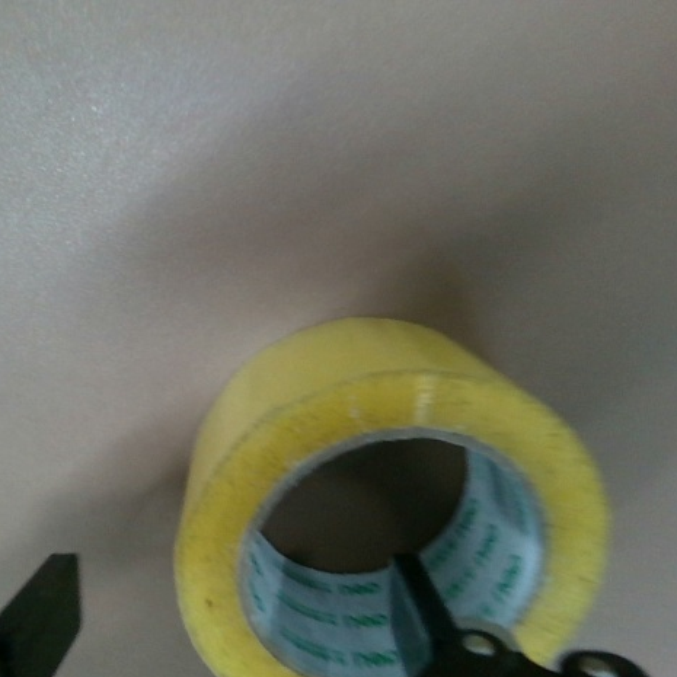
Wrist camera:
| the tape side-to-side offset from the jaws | Right 1.3 cm. |
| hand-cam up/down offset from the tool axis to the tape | Down 1.2 cm. |
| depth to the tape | 15.6 cm. |
